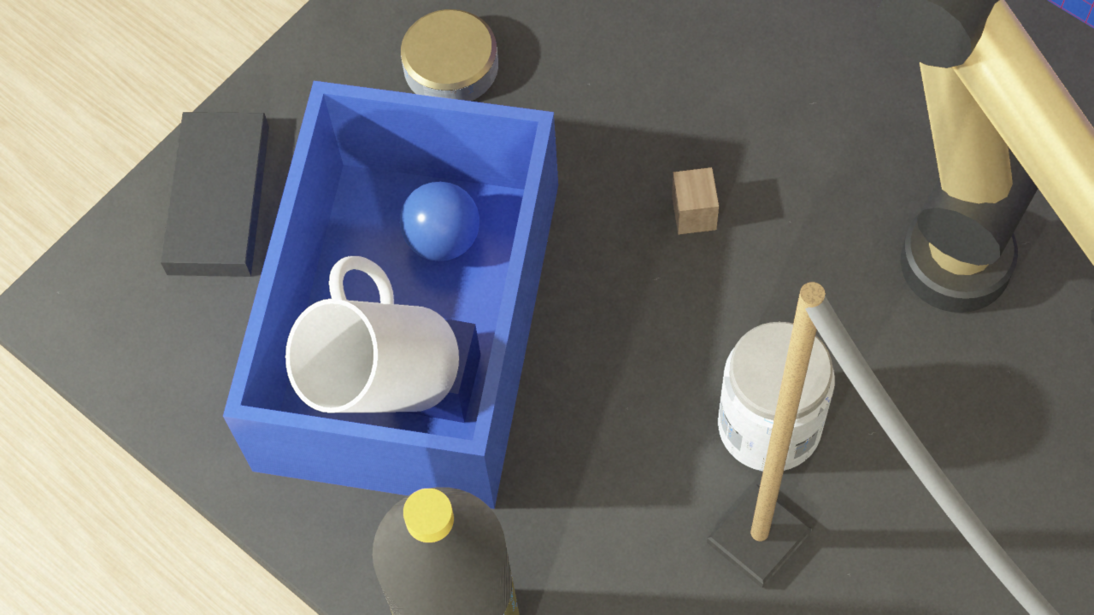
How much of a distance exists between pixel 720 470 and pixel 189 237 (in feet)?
1.604

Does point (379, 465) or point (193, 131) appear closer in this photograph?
point (379, 465)

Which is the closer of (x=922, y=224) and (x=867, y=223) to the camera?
(x=922, y=224)

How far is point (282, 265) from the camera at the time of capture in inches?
55.90

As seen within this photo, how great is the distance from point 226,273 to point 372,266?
211 millimetres

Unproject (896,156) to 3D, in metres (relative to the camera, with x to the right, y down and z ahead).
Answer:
(0.303, -0.131, 1.563)

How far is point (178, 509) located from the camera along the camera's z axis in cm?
234.6

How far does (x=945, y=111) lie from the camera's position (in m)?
1.291

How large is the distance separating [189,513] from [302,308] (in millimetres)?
916

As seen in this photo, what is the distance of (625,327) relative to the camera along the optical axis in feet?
4.932

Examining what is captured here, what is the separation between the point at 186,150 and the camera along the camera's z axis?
156.3 cm

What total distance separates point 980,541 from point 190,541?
4.715 ft

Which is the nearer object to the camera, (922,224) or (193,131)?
(922,224)

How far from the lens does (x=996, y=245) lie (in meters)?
1.380

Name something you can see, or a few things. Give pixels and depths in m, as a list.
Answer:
- ball (439, 221): 1.479 m
- block (695, 201): 1.504 m

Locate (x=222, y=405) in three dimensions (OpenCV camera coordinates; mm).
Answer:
(-268, 81, 1487)

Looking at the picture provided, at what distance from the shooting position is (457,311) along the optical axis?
4.961 feet

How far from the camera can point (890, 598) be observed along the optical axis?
1.396m
